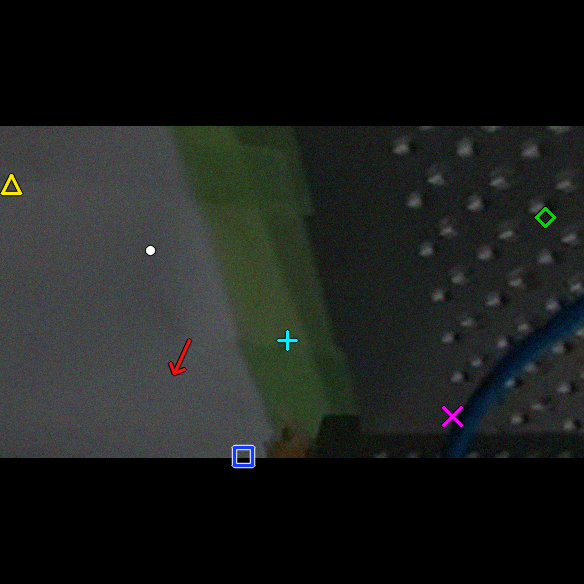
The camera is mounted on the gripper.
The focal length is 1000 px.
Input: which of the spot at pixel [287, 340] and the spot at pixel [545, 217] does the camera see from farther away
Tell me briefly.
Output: The spot at pixel [287, 340].
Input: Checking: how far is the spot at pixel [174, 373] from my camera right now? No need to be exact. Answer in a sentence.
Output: The camera is 17 inches from the spot at pixel [174, 373].
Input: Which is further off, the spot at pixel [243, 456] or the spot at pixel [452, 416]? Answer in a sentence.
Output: The spot at pixel [243, 456] is farther.
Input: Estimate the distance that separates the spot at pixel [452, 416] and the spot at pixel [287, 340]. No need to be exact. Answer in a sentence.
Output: It comes to 3 inches.
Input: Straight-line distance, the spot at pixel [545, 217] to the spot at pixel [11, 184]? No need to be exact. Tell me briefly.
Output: approx 8 inches
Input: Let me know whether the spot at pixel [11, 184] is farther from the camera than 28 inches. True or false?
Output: false
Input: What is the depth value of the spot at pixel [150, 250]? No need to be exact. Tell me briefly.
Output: Somewhere near 15 inches.
